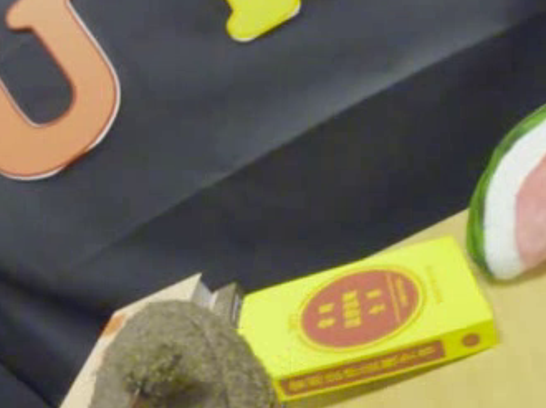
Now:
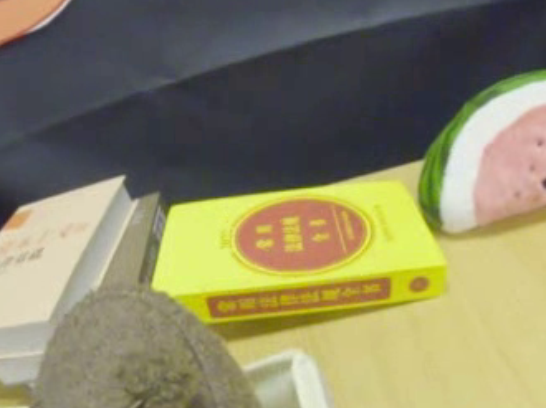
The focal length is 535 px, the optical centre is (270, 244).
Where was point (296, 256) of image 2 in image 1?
[356, 331]
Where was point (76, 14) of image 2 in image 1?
[126, 125]
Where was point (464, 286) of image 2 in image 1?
[516, 332]
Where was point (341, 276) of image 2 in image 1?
[397, 344]
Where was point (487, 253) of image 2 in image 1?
[538, 294]
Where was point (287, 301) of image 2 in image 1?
[350, 374]
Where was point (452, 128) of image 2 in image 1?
[486, 176]
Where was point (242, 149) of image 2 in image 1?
[311, 222]
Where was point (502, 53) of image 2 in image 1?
[531, 77]
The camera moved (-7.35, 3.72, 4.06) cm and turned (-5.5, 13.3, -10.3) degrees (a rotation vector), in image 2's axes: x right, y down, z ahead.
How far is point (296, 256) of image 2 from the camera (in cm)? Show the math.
In image 1: (356, 331)
Lens distortion: too large to triangulate
Depth by eye ~ 47.7 cm
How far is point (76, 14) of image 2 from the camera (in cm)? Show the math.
In image 1: (126, 125)
Lens distortion: too large to triangulate
Depth by eye ~ 64.9 cm
